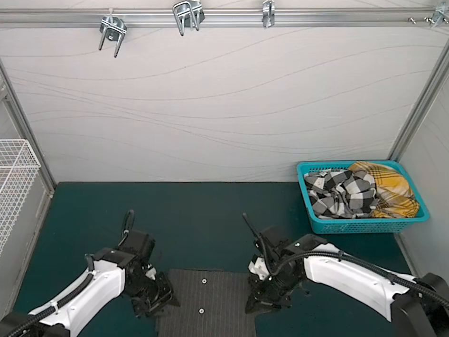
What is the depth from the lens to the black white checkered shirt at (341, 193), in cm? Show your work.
True size ≈ 17.0 cm
Edges: (341, 167), (341, 219)
Apparent size = 219 − 167 = 52 px
Focal length ≈ 350 px
Distance = focal length × true size ÷ apparent size = 350 × 17.0 ÷ 52 = 114.4 cm
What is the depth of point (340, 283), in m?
0.588
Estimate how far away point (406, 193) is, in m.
1.074
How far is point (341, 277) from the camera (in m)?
0.570
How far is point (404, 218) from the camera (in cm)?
103.5
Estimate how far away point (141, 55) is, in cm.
90.2
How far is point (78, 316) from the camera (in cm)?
50.0
